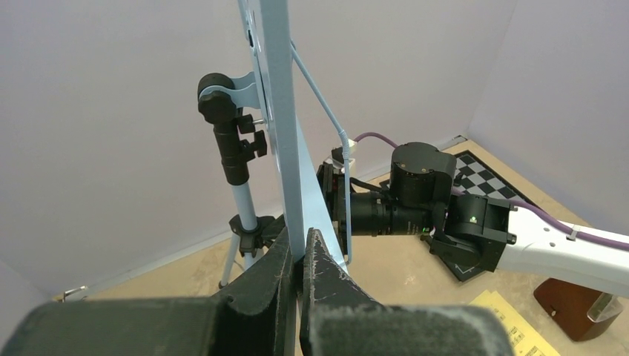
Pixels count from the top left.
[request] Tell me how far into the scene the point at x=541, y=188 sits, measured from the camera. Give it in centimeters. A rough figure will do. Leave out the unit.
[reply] 87
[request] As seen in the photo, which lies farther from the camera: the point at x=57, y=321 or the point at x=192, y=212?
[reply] point at x=192, y=212
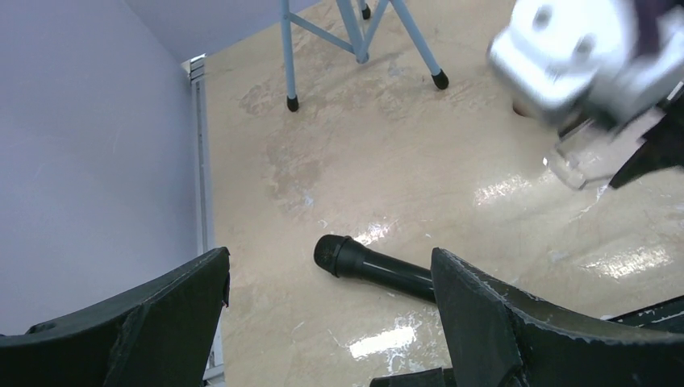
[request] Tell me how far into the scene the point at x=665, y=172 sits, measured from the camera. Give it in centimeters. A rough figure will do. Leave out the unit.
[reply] 37
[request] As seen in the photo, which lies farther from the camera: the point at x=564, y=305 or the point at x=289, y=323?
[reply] point at x=289, y=323
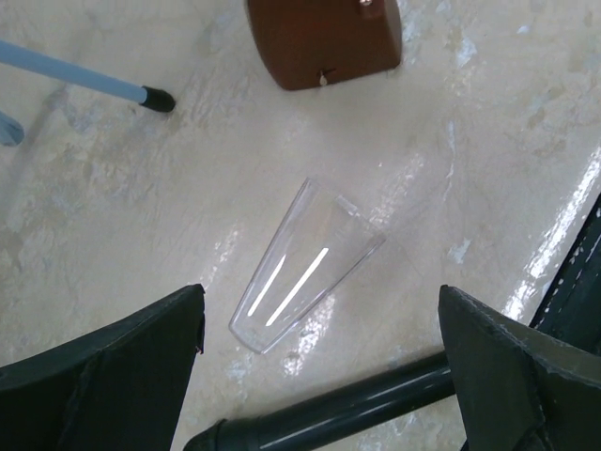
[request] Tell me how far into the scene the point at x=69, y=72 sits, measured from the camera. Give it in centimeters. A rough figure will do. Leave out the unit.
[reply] 30
